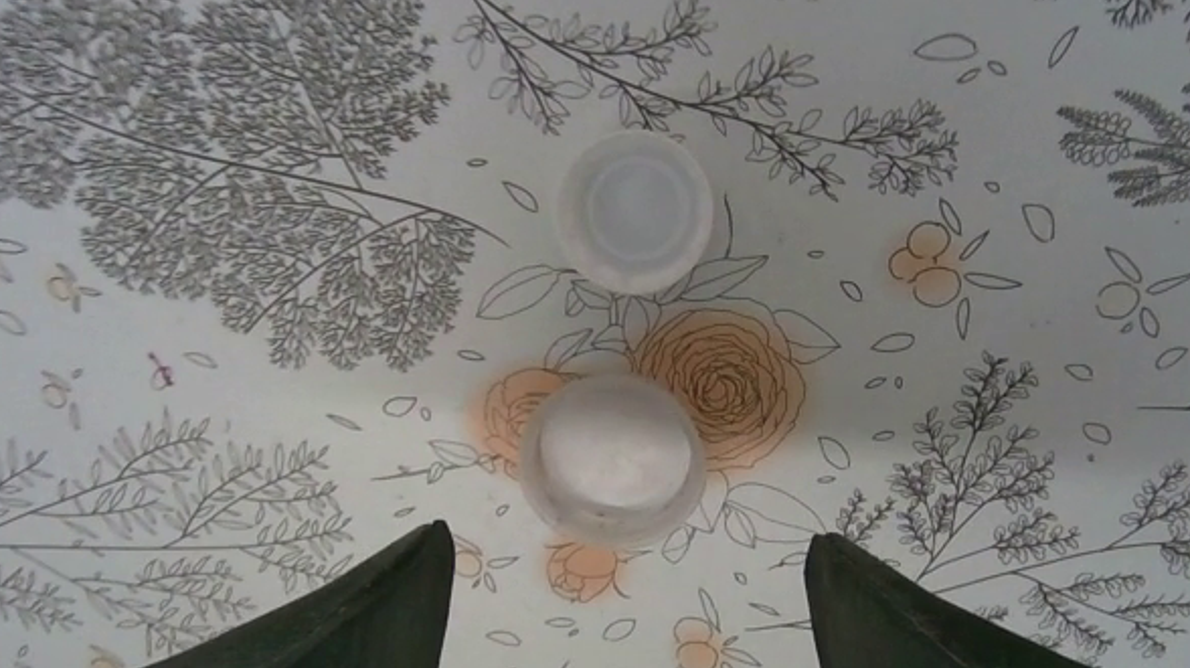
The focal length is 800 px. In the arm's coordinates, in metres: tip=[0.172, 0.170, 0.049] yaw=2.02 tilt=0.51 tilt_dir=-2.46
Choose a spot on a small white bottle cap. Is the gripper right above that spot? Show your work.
Small white bottle cap: pixel (636, 203)
Where the gripper would land: (651, 465)
Gap right in the picture ≈ -0.003 m
Gap up in the picture ≈ 0.059 m
Picture right, in the arm's axes = (cos(yaw), sin(yaw)) = (cos(2.02), sin(2.02)) = (-0.434, 0.901)
Picture up, in the arm's axes = (-sin(yaw), cos(yaw)) = (-0.901, -0.434)
Move = gap right × picture right + gap up × picture up = -0.003 × (-0.434, 0.901) + 0.059 × (-0.901, -0.434) = (-0.052, -0.028) m
New position = tip + move = (0.172, 0.170) + (-0.052, -0.028) = (0.120, 0.142) m
Distance to move = √((-0.052)² + (-0.028)²) = 0.059 m
Lined up (within 0.02 m)? 0.059 ≥ 0.02, so no
